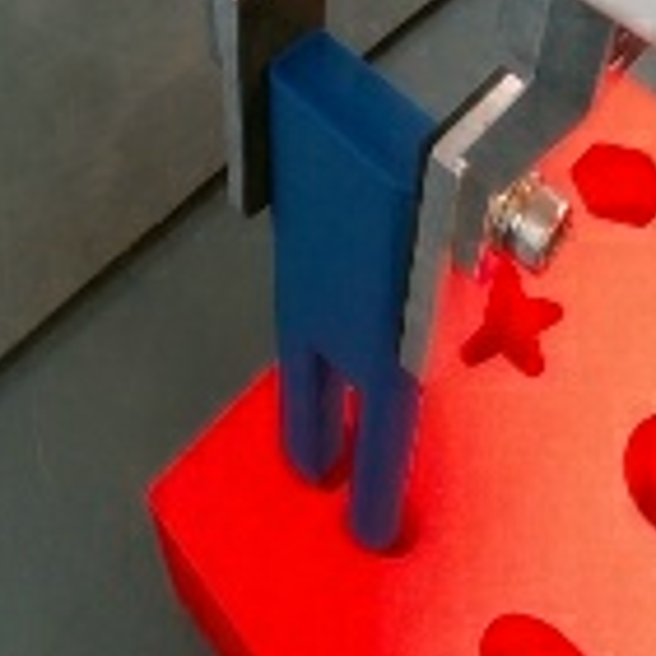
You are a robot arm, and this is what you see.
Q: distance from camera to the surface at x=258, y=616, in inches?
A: 7.6
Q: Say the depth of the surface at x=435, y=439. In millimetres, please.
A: 221
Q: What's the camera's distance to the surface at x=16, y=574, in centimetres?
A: 25.2
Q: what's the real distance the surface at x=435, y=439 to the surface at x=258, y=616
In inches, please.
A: 2.6
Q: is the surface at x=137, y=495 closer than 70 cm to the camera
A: Yes.
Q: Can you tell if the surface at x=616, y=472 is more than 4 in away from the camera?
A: Yes.
